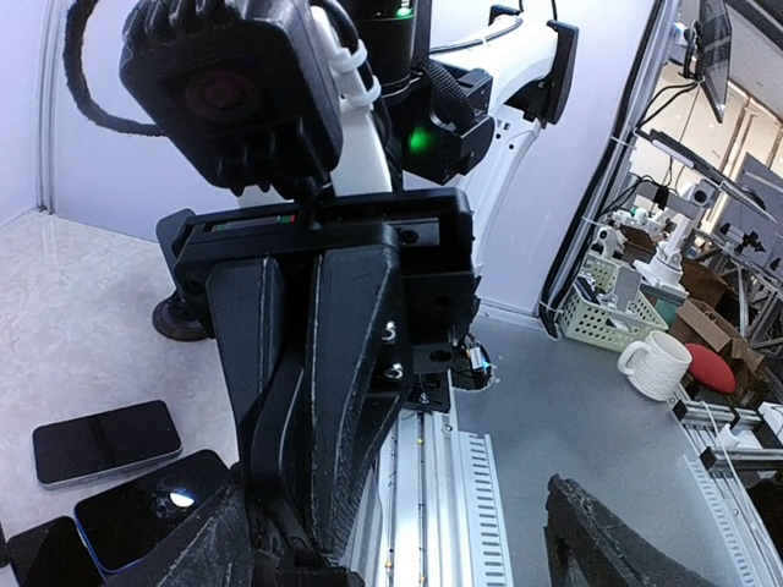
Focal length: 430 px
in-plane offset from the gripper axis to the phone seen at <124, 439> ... 24.8 cm to the left, 17.8 cm down
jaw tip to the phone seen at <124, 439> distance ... 35.3 cm
